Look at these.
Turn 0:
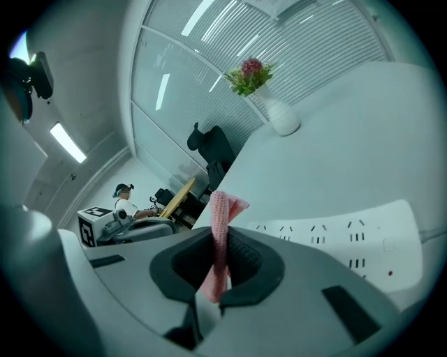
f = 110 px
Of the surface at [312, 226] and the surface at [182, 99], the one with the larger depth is the surface at [182, 99].
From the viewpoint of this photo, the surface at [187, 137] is 131.9 centimeters away.
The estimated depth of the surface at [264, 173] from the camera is 31.3 centimeters.
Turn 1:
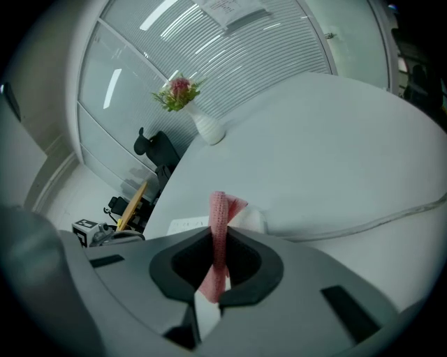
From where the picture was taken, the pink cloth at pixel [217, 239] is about 8.6 centimeters away.
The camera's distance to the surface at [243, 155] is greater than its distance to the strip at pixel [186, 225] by 7.3 centimeters.
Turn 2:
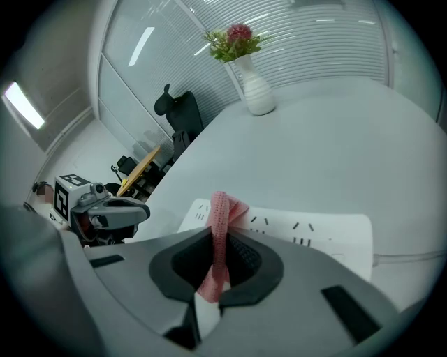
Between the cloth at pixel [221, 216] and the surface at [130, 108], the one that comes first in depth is the cloth at pixel [221, 216].
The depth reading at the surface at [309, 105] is 23.6 centimeters.
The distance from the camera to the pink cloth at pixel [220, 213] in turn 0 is 9.0 centimeters.
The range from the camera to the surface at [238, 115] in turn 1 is 56.0 centimeters.
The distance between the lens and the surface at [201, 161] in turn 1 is 45.1 centimeters.
